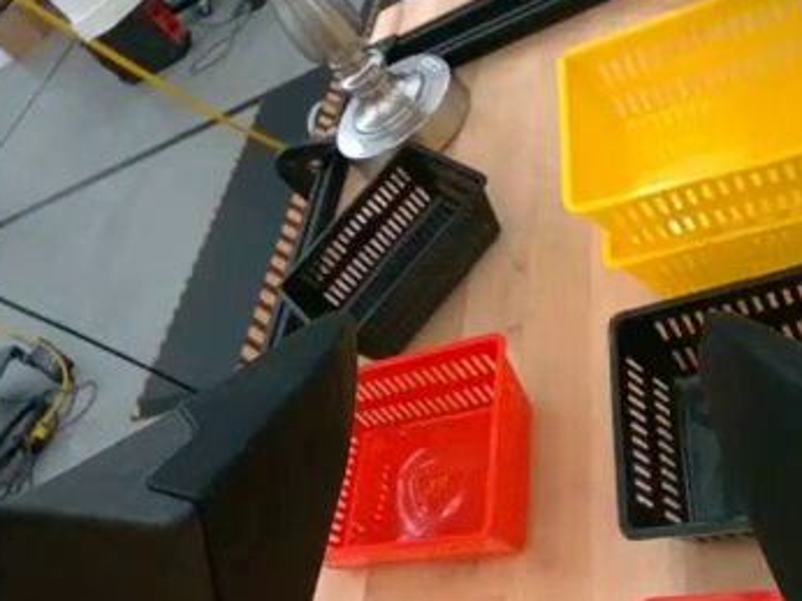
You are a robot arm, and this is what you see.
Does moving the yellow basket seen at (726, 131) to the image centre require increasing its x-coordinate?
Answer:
no
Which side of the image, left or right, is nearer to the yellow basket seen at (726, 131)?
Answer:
right
